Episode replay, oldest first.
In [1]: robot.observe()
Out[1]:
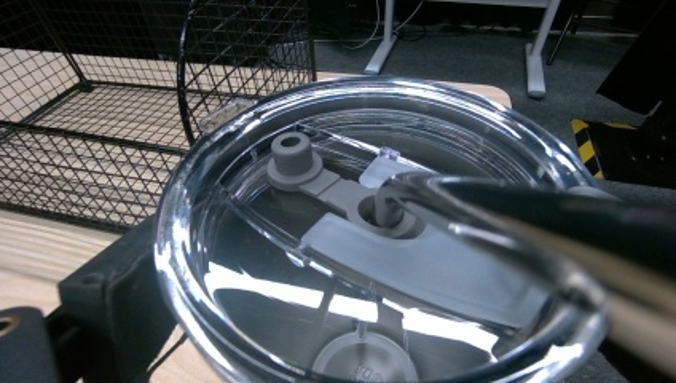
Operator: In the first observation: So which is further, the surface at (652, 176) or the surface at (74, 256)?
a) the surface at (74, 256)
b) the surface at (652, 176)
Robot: b
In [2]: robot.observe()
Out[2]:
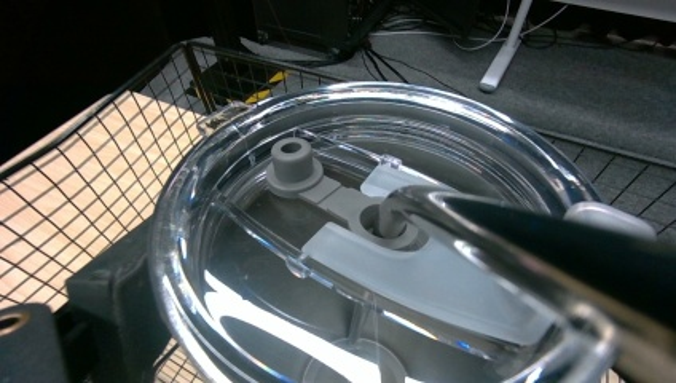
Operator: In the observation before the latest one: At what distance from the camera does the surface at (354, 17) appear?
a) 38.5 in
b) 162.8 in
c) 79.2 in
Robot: c
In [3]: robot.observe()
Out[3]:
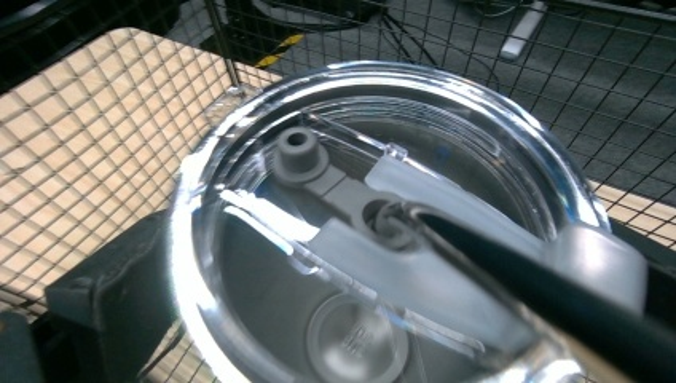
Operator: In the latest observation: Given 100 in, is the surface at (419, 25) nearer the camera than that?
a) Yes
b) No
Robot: a
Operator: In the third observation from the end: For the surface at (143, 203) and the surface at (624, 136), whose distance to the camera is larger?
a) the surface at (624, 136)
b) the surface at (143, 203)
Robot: a
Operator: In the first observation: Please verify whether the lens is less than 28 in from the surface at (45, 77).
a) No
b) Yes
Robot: b
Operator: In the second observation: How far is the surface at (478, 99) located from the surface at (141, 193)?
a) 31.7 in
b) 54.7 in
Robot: b
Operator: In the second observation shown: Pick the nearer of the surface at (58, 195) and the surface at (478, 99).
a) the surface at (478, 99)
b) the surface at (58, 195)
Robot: b
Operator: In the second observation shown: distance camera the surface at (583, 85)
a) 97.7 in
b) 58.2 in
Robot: b
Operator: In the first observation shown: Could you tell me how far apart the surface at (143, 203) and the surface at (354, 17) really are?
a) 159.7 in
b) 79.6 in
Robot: b
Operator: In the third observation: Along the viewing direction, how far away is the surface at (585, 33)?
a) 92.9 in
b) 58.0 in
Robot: b
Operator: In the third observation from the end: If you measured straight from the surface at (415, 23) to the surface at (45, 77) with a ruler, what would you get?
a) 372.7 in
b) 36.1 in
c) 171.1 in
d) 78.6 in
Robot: d
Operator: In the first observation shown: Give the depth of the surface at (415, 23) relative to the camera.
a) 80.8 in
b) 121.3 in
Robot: a
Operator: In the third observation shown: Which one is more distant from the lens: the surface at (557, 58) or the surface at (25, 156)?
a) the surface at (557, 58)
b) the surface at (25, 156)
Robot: a
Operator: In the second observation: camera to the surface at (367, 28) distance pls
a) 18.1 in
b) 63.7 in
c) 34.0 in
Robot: b
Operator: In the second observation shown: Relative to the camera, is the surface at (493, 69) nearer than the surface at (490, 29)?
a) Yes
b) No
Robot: a
